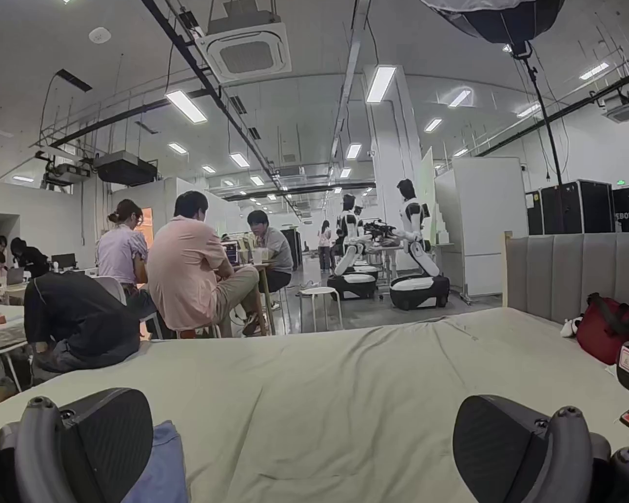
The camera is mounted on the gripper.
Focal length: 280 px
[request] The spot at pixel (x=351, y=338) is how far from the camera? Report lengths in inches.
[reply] About 40.5 inches.
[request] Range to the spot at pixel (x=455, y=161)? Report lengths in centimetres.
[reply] About 292.5 centimetres.
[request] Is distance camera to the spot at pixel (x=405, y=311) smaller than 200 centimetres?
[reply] no
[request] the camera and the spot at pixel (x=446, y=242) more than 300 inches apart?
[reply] no
